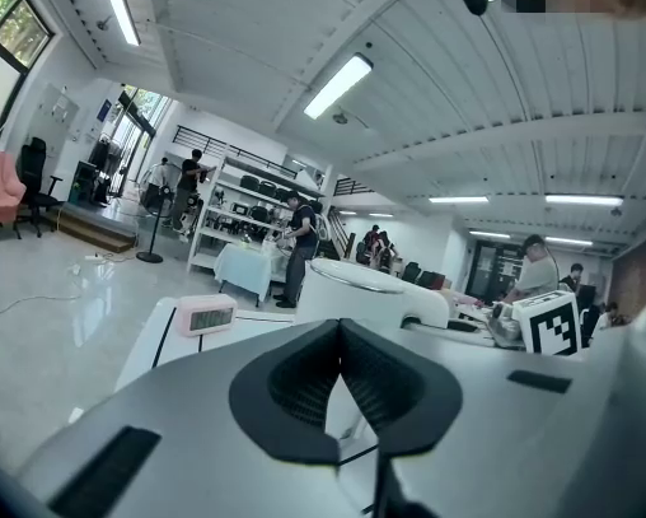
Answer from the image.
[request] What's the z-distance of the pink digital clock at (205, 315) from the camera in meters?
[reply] 0.39 m
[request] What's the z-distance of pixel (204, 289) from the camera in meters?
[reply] 2.32 m
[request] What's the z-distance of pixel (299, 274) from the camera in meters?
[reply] 2.61 m
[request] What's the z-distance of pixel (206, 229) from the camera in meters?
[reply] 2.69 m
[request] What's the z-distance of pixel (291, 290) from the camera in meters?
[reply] 2.63 m
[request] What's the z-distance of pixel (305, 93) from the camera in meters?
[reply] 2.00 m
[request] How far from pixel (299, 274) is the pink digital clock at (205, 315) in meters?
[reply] 2.23 m
